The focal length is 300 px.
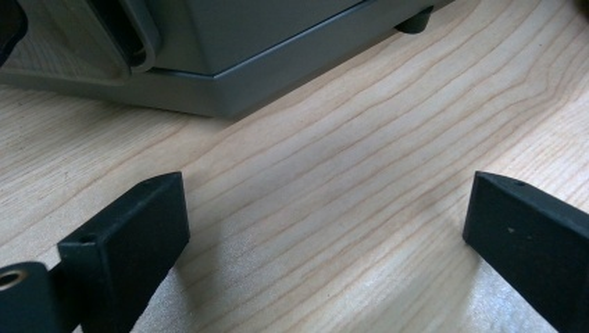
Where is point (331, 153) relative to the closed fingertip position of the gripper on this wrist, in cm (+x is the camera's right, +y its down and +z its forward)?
(0.8, -1.4, 3.3)

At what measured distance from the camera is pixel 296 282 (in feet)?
0.394

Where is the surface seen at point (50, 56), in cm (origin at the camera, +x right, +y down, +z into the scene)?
(-8.6, -3.9, 10.6)

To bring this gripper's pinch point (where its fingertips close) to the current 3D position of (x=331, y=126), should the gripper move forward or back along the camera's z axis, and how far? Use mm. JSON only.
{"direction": "forward", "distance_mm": 40}

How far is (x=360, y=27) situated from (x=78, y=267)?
147 mm

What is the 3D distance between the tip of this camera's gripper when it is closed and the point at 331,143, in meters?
0.041

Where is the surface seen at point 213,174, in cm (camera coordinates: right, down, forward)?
(-3.8, 0.3, 14.2)

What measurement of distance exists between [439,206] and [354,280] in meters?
0.052

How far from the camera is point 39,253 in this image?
0.409 feet

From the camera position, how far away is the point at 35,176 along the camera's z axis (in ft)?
0.461

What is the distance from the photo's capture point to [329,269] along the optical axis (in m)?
0.122

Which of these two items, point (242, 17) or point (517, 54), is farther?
point (517, 54)

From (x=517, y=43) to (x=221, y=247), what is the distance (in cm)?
20.5

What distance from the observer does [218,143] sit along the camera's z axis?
14.9 centimetres

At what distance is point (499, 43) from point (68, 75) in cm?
22.3

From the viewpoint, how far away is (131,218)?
0.228 feet

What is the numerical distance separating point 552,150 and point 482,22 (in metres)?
0.094

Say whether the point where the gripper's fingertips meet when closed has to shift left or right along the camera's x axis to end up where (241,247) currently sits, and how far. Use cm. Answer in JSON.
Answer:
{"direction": "left", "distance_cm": 3.2}

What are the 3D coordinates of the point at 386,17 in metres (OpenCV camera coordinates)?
(0.048, -0.078, 0.157)

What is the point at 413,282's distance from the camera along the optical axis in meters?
0.120

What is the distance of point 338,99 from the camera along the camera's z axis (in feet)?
0.531

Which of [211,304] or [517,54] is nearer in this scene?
[211,304]

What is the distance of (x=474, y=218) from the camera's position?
0.302 feet

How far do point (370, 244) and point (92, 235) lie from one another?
0.328 feet
